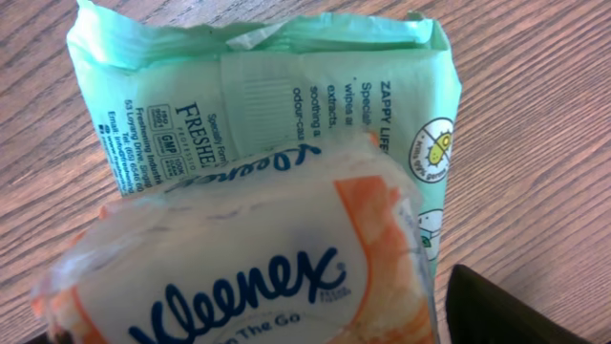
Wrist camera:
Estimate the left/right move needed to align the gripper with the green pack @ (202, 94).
My estimate is 0.046 meters left.
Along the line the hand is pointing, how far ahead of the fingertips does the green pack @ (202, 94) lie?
I'd say 0.071 meters.
